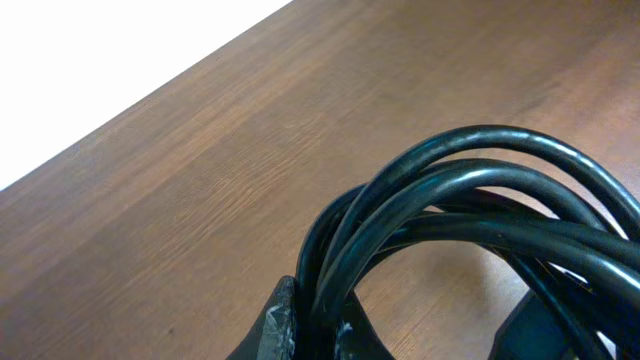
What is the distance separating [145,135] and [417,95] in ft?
1.300

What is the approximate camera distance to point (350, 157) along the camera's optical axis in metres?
0.434

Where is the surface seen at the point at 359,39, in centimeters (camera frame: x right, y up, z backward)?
(6.3, 22.9, -52.4)

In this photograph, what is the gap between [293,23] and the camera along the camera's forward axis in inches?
21.48

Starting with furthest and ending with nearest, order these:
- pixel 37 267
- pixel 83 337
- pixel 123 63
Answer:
pixel 123 63
pixel 37 267
pixel 83 337

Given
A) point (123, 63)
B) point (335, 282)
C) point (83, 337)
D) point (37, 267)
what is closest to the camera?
point (335, 282)

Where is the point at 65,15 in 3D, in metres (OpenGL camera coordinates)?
(-0.284, 0.184, -0.357)

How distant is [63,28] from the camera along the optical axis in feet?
1.195

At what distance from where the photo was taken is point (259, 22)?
21.65 inches

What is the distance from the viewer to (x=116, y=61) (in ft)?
1.409

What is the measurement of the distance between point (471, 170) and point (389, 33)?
20.33 inches

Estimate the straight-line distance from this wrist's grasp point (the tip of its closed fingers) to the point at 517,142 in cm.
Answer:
7.1

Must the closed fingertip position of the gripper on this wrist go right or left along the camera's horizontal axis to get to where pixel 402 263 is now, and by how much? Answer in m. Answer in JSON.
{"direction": "right", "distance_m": 0.095}

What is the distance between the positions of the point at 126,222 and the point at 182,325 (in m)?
0.151

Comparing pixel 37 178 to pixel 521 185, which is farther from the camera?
pixel 37 178

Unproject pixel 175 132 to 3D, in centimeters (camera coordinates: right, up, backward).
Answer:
(-20.7, 6.9, -46.2)

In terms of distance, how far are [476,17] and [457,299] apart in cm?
45.4

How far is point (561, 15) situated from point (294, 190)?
52.8 centimetres

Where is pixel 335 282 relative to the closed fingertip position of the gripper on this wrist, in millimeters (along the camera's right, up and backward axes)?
(4, 10, 20)

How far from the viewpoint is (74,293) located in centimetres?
37.4

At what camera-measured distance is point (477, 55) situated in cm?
50.0

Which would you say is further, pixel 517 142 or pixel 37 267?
pixel 37 267

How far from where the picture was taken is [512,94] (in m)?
0.467

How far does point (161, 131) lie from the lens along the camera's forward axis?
464 millimetres

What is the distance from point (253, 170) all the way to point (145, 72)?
0.726 feet

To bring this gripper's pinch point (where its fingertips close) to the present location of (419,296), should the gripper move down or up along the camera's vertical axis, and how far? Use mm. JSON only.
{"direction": "down", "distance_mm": 94}

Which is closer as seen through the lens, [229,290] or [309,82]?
[229,290]
